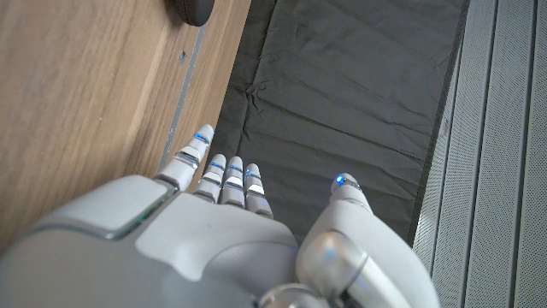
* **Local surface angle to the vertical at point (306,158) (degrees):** 7 deg
